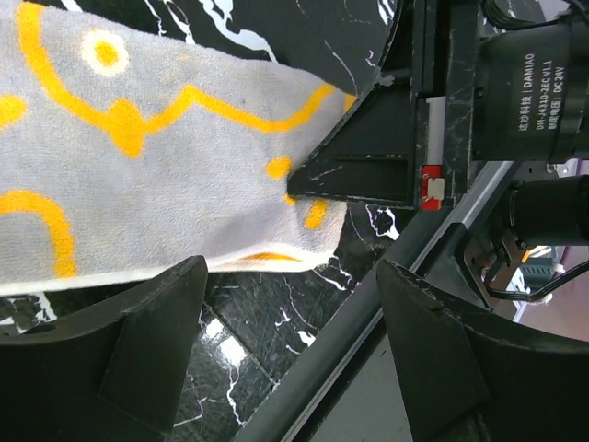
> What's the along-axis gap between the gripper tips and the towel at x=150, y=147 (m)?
Approx. 0.062 m
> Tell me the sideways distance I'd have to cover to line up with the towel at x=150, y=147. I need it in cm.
7.1 cm to the left
